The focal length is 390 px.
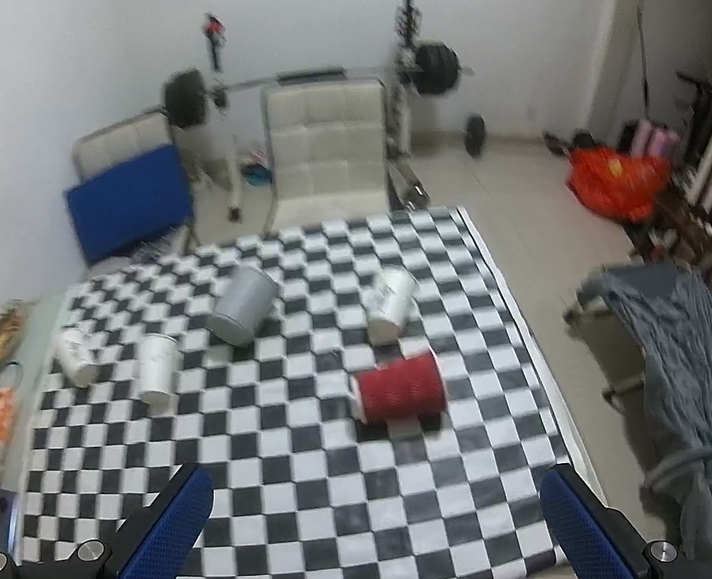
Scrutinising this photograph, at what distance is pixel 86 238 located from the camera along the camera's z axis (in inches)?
48.77

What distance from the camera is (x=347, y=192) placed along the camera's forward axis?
4.754ft

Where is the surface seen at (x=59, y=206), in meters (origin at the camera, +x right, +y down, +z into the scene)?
(-1.068, -0.350, 1.110)

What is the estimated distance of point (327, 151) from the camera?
4.447 feet

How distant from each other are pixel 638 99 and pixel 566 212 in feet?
5.362

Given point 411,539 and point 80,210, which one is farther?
point 80,210

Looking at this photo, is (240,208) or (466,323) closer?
(466,323)

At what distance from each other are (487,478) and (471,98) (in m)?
2.645

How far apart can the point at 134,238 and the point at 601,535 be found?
157.0 cm

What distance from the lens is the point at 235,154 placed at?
2281mm

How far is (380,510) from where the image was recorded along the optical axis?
1.429 ft

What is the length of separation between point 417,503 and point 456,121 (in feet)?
8.789

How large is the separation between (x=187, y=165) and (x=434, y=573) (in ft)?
8.425

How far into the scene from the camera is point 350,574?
1.243 feet

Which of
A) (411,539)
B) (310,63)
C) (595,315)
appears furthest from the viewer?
(310,63)

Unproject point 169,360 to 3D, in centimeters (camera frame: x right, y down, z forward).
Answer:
(-28.9, 10.0, 55.2)

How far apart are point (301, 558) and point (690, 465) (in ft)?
4.037

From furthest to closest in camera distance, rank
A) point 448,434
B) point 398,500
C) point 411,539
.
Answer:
point 448,434 → point 398,500 → point 411,539

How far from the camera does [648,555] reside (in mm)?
54

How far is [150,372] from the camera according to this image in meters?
0.523

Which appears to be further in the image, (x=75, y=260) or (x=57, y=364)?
(x=75, y=260)

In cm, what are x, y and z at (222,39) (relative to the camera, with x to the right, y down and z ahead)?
(-71.7, -136.4, 172.0)

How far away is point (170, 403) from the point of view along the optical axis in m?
0.549
